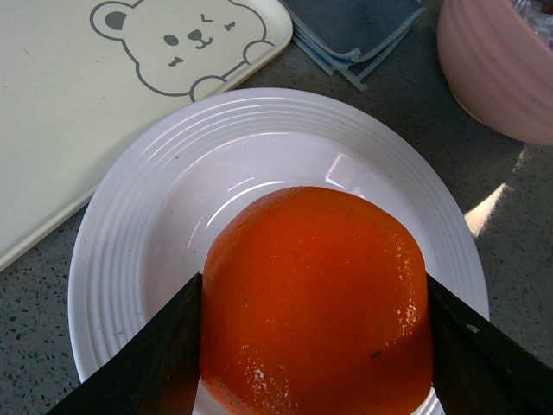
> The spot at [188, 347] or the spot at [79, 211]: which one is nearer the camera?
the spot at [188, 347]
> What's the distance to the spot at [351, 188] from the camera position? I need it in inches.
8.4 inches
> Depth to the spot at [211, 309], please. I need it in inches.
3.4 inches
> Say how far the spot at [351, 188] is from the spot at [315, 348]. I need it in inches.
5.8 inches
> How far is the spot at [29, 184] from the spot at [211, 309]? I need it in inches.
6.2 inches
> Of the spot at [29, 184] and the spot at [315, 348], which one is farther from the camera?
the spot at [29, 184]
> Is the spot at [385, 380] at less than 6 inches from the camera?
yep
